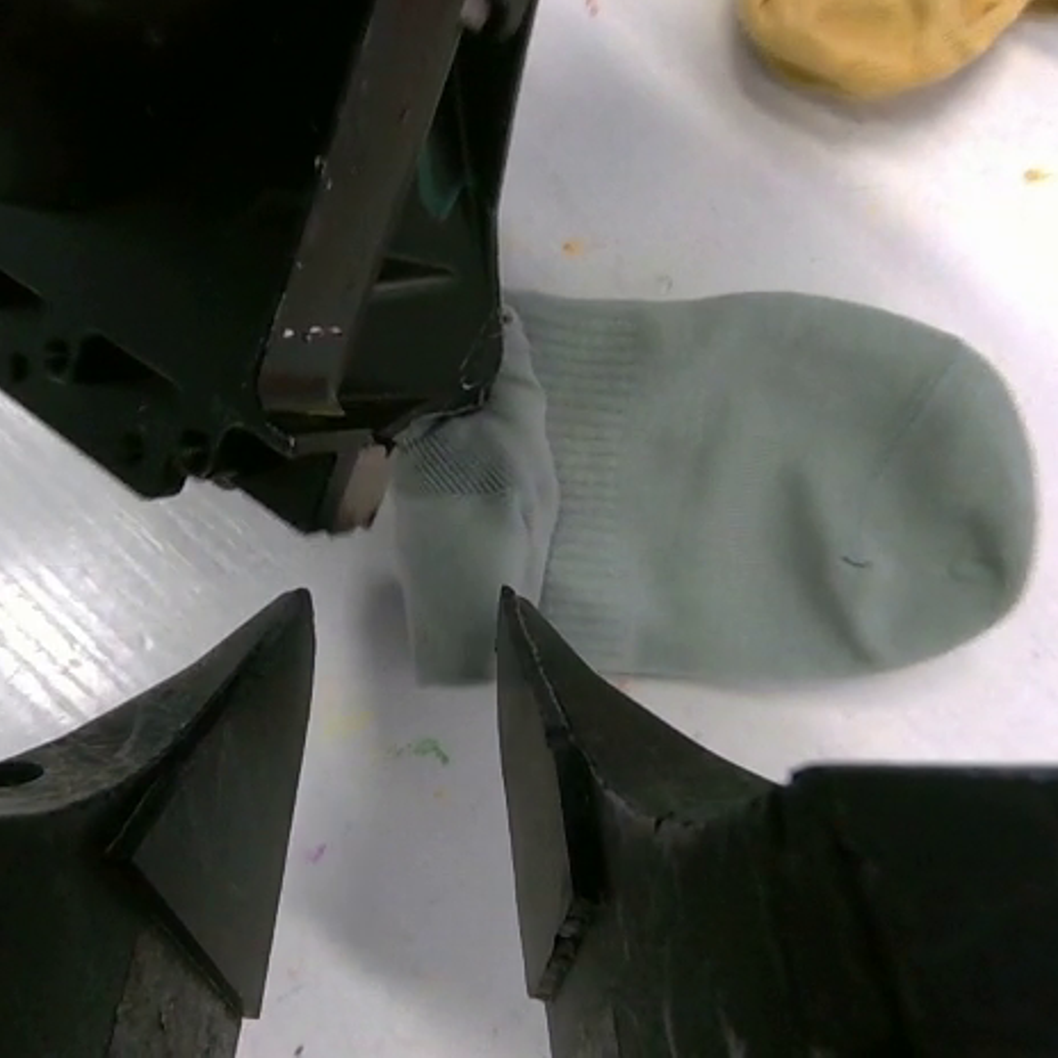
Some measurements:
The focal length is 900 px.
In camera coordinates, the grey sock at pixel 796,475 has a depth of 18.1 cm.
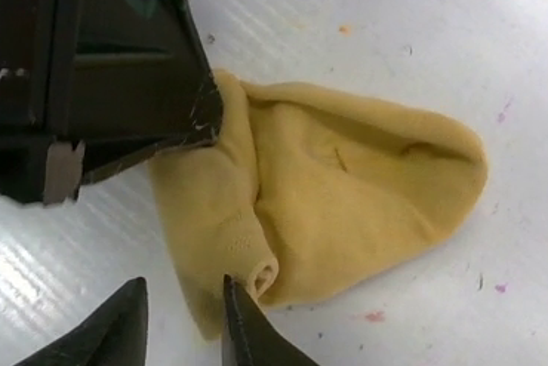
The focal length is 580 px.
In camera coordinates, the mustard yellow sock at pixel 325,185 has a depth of 17.5 cm.
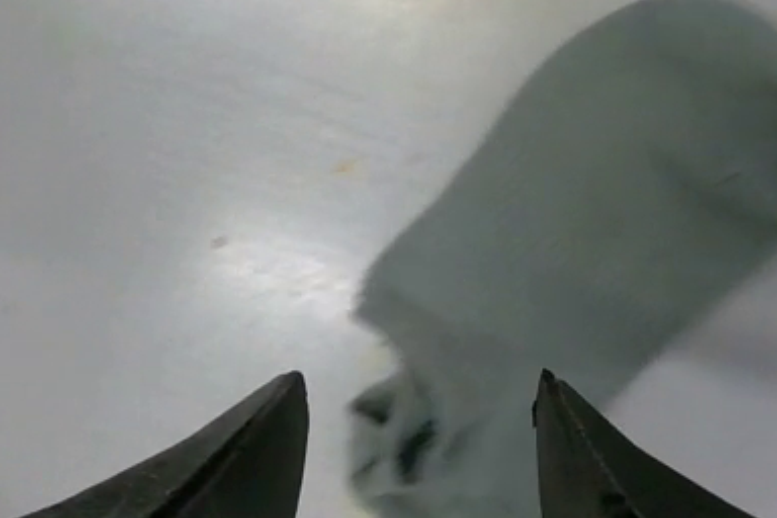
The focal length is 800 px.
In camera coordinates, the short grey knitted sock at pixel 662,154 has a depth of 19.9 cm.
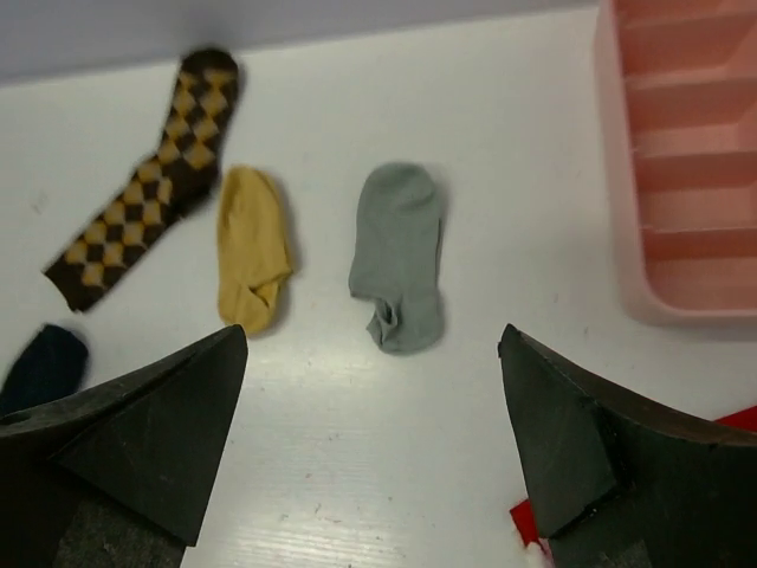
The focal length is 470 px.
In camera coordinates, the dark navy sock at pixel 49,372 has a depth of 45.6 cm.
